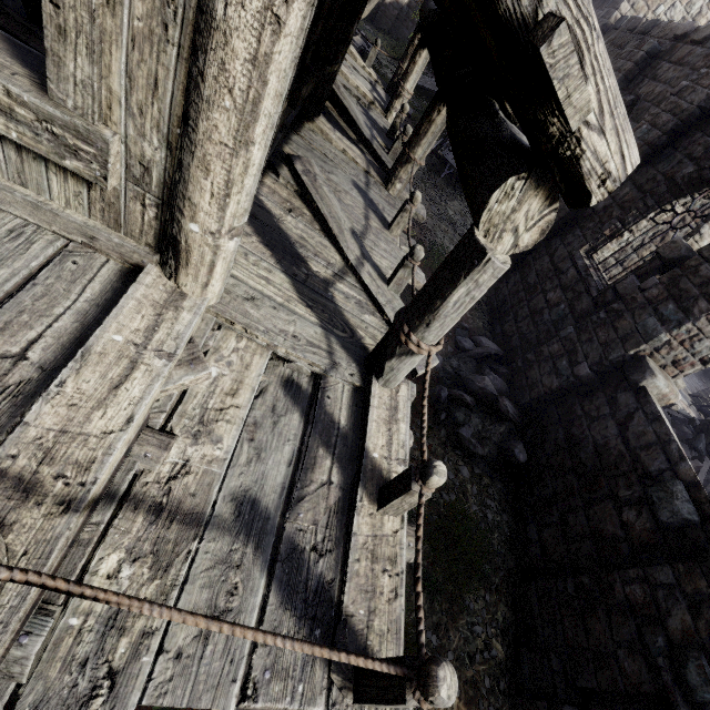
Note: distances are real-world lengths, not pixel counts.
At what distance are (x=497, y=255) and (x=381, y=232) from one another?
3409mm

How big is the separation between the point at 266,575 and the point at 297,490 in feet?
1.91

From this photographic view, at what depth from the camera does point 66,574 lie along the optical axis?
186 centimetres

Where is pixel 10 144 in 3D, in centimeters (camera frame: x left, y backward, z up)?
(214, -220, 130)

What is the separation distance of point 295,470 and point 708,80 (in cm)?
1235

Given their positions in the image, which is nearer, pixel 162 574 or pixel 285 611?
pixel 162 574

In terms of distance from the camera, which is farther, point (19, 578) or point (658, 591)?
point (658, 591)

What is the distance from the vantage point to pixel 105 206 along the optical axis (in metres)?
2.46

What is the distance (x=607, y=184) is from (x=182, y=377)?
301cm

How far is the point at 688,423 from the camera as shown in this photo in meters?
9.69

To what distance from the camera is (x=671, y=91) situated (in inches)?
348

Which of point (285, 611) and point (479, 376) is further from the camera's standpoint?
point (479, 376)

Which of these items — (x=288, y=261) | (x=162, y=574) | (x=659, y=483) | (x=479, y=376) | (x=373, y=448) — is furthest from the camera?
(x=479, y=376)

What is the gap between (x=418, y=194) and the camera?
17.7 feet

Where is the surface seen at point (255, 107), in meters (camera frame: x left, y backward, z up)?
(0.53, -1.88, 1.31)

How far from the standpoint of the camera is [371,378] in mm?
3656

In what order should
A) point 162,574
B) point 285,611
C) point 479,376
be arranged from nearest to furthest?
point 162,574 < point 285,611 < point 479,376

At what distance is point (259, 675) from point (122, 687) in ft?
2.26

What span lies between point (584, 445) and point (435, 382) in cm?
302

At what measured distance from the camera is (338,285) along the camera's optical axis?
4.31 metres

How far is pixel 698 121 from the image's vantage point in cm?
816

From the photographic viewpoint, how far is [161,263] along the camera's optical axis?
2701mm

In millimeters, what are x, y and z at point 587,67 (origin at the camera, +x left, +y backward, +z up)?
(-1150, -1756, 1424)
